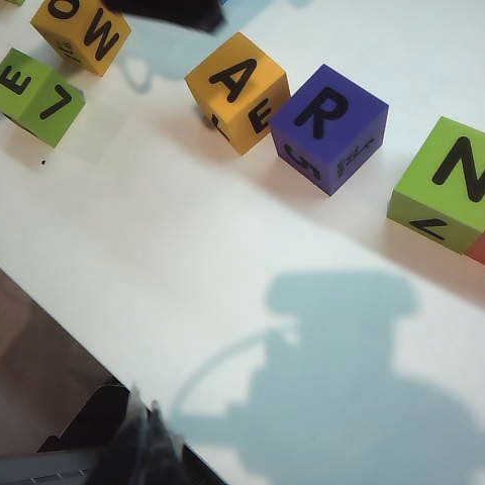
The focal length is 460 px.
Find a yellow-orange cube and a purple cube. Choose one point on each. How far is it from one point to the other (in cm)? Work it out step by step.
Yellow-orange cube: pixel (238, 86), depth ≈ 30.5 cm
Purple cube: pixel (328, 128), depth ≈ 27.7 cm
Gap across the image ≈ 6.2 cm
Depth gap = 30.5 - 27.7 = 2.8 cm
Distance = √(gap across the image² + depth gap²) = √(6.2² + 2.8²) = 6.8 cm
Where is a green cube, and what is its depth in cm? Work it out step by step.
Pixel: (25, 88)
Edge pixels: (16, 121), (53, 68)
Size in pixels = √((53 - 16)² + (121 - 68)²) = 65 px
Actual size ≈ 5.1 cm
Depth = focal length · actual size / size in pixels = 460 · 5.1 / 65 = 36.1 cm
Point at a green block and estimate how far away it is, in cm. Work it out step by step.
Pixel: (448, 197)
Edge pixels: (427, 237), (481, 133)
Size in pixels = √((481 - 427)² + (237 - 133)²) = 117 px
Actual size ≈ 6.6 cm
Depth = focal length · actual size / size in pixels = 460 · 6.6 / 117 = 25.9 cm
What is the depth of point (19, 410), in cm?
132.4
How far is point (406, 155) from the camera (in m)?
0.309
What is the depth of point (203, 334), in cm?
32.0
